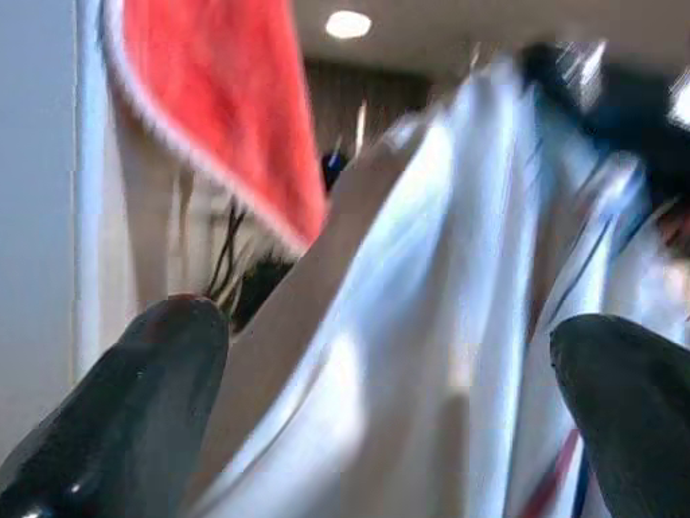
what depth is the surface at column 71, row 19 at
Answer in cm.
25.8 centimetres.
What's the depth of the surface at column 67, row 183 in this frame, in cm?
26.8 centimetres.
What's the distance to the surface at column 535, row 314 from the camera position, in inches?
5.0 inches.
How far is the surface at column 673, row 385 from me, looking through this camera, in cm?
7.2 centimetres.
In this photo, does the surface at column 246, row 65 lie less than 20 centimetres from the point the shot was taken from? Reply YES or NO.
NO.
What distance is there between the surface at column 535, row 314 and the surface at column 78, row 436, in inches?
4.0 inches.
